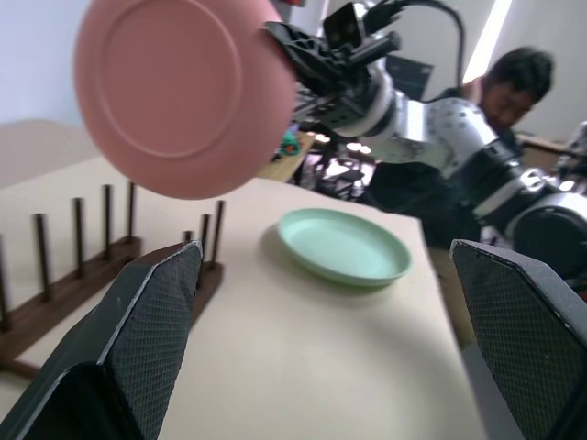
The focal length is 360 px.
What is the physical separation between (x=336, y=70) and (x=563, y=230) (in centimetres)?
23.0

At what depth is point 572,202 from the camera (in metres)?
0.309

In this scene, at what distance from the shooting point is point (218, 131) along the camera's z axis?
29.0 cm

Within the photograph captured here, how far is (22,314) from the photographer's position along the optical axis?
0.936ft

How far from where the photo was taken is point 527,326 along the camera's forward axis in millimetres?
70

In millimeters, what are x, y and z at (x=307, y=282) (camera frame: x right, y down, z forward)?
(16, 71, 433)

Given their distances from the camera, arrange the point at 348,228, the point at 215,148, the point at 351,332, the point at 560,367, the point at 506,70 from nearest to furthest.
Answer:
the point at 560,367 → the point at 215,148 → the point at 351,332 → the point at 348,228 → the point at 506,70

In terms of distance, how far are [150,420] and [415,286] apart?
0.454 meters

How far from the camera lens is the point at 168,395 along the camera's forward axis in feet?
0.249

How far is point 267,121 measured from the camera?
11.37 inches

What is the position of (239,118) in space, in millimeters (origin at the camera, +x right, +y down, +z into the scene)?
(-43, -83, 285)

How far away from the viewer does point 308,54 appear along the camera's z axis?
0.920 feet

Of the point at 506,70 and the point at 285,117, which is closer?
the point at 285,117

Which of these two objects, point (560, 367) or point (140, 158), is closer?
point (560, 367)

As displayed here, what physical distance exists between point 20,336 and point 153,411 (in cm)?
27.4

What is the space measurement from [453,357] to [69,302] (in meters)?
0.368

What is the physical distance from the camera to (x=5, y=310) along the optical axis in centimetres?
26.9

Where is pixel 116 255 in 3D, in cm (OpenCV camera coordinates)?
(-18.2, 3.3, 36.7)

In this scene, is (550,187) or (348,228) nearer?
(550,187)

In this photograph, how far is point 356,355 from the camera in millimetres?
341

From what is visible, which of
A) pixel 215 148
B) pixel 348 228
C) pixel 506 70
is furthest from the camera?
pixel 506 70

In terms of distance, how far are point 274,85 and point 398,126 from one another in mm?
143

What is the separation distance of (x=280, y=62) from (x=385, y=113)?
0.391 feet
